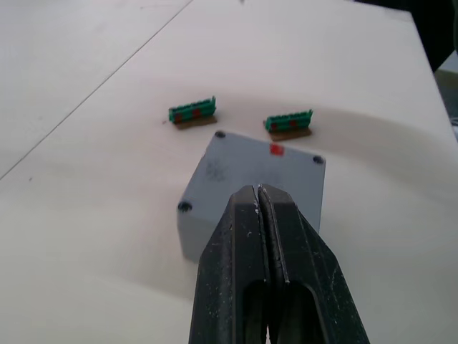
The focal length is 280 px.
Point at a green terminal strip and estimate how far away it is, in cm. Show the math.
Pixel: (202, 109)
Endpoints: (169, 118), (215, 105)
Apparent size = sqrt((215 - 169)^2 + (118 - 105)^2) = 48 px
Physical size: about 4.3 cm
Depth = focal length * physical size / apparent size = 280 * 4.3 / 48 = 25.1 cm
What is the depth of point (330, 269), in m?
0.061
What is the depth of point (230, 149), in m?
0.166
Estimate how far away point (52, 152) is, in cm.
22.1
